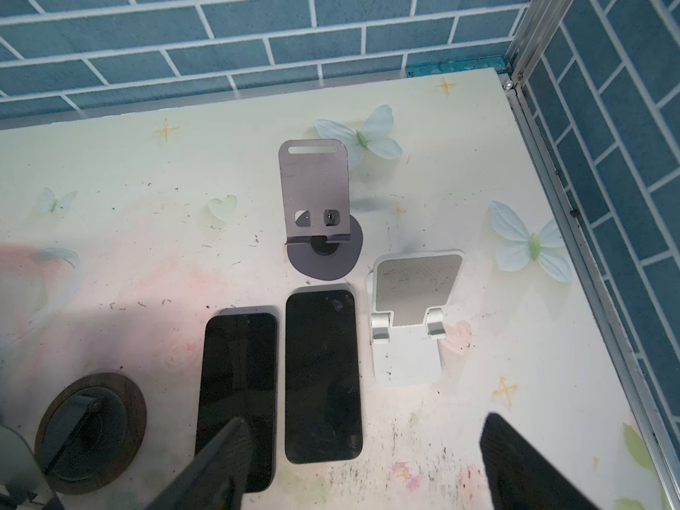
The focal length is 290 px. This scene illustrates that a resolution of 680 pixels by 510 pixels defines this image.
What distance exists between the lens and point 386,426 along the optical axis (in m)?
0.270

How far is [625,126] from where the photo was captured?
0.310 meters

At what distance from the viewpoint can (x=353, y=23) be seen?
369 millimetres

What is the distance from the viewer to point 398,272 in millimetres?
207

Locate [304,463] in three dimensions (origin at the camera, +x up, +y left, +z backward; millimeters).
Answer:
(-180, 32, -262)

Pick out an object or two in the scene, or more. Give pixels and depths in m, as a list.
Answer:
- white hinged plastic stand (414, 318): 0.256 m

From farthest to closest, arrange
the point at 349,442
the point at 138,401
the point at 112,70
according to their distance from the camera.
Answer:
the point at 112,70 > the point at 138,401 > the point at 349,442

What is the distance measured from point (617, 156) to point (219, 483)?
0.467m

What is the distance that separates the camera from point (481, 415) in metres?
0.269

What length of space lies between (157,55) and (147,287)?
10.66 inches

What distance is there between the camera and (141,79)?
0.406 metres

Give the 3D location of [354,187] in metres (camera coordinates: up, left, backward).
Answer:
(0.077, -0.020, -0.359)

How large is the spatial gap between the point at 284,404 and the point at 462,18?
48.0cm

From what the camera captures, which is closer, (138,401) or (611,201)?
(138,401)

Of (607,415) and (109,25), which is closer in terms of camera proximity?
(607,415)

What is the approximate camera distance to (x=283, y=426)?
0.898ft

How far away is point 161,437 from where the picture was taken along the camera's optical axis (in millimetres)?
277

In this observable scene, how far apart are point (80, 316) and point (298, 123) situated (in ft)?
1.061
